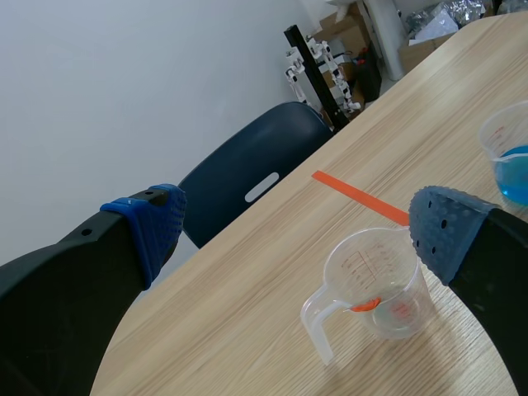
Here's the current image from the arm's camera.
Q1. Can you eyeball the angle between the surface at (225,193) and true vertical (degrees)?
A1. 14°

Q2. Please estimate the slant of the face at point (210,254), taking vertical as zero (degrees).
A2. 90°

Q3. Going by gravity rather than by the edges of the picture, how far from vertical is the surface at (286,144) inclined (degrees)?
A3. 23°

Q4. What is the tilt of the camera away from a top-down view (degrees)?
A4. 60°

